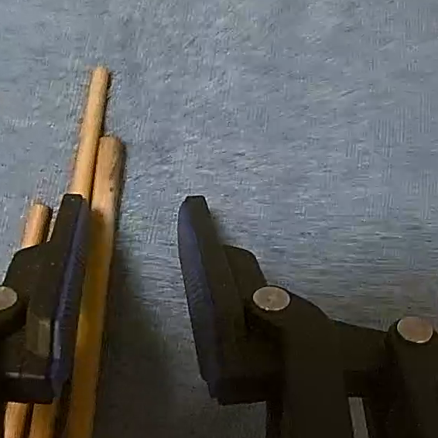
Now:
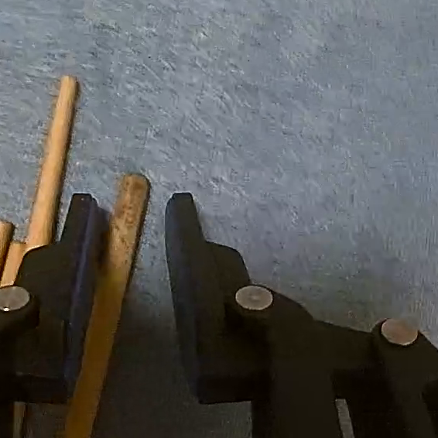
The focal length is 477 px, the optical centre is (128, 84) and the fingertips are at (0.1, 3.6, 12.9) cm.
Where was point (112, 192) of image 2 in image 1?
[142, 173]
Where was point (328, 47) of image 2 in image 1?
[344, 25]
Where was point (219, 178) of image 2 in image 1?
[243, 153]
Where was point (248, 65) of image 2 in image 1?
[267, 46]
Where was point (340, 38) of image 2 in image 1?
[355, 16]
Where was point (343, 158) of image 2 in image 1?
[364, 130]
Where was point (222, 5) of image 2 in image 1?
out of view
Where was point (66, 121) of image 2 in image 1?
[99, 109]
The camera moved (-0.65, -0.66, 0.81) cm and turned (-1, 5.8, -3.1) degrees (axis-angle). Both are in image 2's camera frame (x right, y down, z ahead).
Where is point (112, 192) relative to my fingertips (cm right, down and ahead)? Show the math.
Same point in image 1: (142, 173)
Lens distortion: small
Corrected for the turn = (142, 173) rotated by (1, -5.8, 3.1) degrees = (89, 164)
Disparity in y = 164 - 192 = -28 px
Pixels from centre = 164 - 84 = 80 px
Depth = (focal length * move down - pixels from centre * move ahead) / disparity = (477 * (-0.66) - 80 * 0.81) / (-28) = (-314.82 - 64.8) / (-28) = -379.62 / (-28) = 13.6 cm
Right of the camera = (x - centre x) * depth / focal length = (112 - 128) * 13.6 / 477 = -0.5 cm
Down from the camera = (y - centre y) * depth / focal length = (192 - 84) * 13.6 / 477 = 3.1 cm
From the fingertips = (right, down, depth) - fingertips = (-0.5, 3.1, 13.6) - (0.1, 3.6, 12.9) = (-0.6, -0.5, 0.7) cm
Between the fingers? maybe
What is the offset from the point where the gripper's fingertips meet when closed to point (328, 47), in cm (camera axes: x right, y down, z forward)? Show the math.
Same point in image 1: (344, 25)
Lens distortion: too large to triangulate
Depth by eye: about 13.6 cm
Right of the camera: about 6.1 cm
Down from the camera: about -1.1 cm
From the fingertips = (right, down, depth) - fingertips = (6.1, -1.1, 13.6) - (0.1, 3.6, 12.9) = (6.0, -4.7, 0.7) cm
Between the fingers? no
